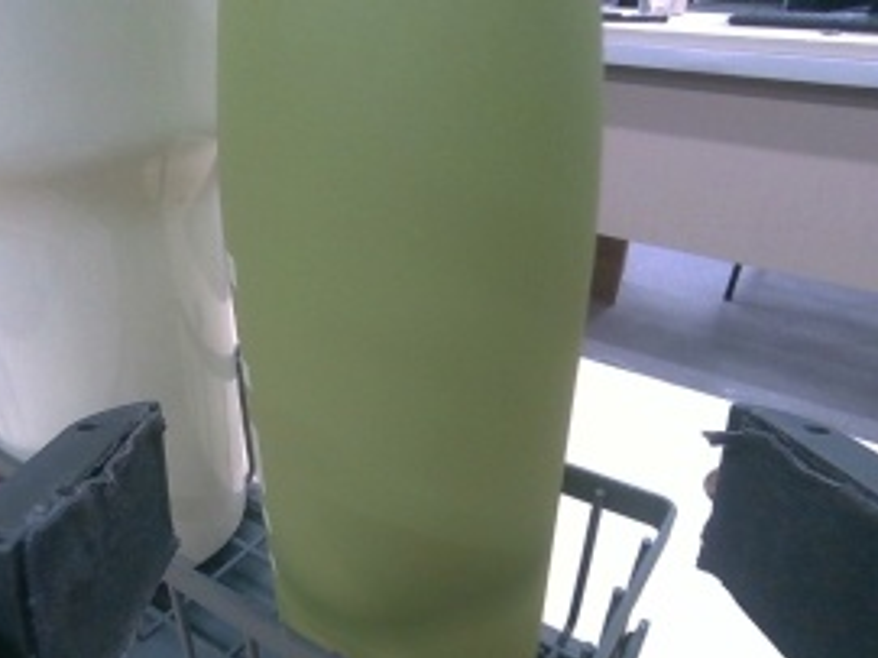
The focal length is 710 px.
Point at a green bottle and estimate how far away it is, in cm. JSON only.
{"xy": [413, 105], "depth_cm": 9.6}
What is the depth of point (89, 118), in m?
0.153
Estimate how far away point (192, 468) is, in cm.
21.9
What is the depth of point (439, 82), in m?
0.094
